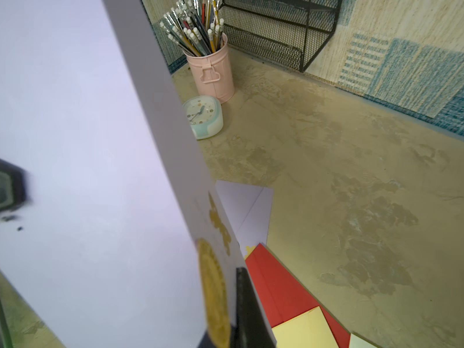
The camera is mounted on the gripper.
With view-space z negative in front of the camera, would the small clock at x=203, y=117 or the gold seal at x=214, y=295 have a z of greater magnitude? Answer the gold seal at x=214, y=295 or the small clock at x=203, y=117. Return JSON.
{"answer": "the small clock"}

Suppose we store range-from-camera for the gold seal at x=214, y=295 and the small clock at x=203, y=117. Which gets the maximum of the two ranges, the small clock at x=203, y=117 or the gold seal at x=214, y=295? Return JSON.
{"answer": "the small clock"}

